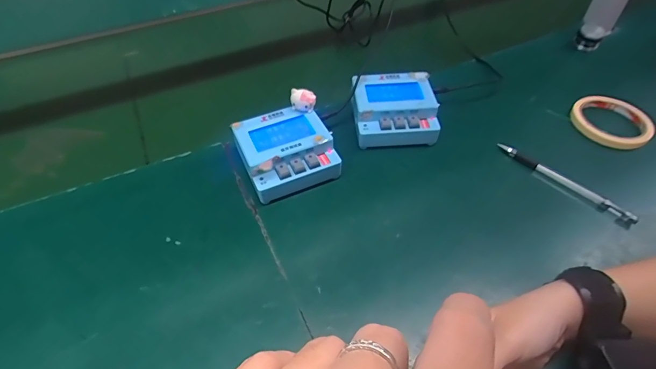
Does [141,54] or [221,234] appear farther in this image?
[141,54]

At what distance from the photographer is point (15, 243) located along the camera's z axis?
1.299ft

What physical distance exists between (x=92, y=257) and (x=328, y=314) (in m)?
0.25

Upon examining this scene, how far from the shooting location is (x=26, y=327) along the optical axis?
1.117 ft

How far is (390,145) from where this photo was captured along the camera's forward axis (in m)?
0.47

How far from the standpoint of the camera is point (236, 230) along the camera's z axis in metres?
0.40

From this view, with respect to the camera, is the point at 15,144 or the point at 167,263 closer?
the point at 167,263

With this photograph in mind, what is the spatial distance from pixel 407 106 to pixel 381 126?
0.135ft

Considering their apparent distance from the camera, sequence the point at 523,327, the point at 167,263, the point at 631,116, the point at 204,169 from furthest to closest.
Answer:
the point at 631,116
the point at 204,169
the point at 167,263
the point at 523,327

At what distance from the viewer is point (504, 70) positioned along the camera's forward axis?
2.163 ft

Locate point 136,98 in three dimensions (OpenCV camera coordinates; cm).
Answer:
(-29.8, -13.4, 57.7)

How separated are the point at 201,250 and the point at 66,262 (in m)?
0.14

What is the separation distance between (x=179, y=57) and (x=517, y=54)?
0.59 meters

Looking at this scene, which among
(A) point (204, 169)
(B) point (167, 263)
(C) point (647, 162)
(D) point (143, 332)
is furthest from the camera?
(C) point (647, 162)

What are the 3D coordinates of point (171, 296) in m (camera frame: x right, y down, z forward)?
(-0.149, 0.107, 0.353)

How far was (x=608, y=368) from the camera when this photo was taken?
0.25 metres

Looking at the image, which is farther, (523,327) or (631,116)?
(631,116)

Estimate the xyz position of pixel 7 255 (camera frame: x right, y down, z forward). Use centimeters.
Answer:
(-33.6, 7.5, 38.9)

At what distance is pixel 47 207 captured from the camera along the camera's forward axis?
1.389 ft

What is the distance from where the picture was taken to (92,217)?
1.348 ft

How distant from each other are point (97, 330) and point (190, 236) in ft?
0.38

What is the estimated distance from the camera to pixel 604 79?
2.092ft

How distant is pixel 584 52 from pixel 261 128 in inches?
22.22
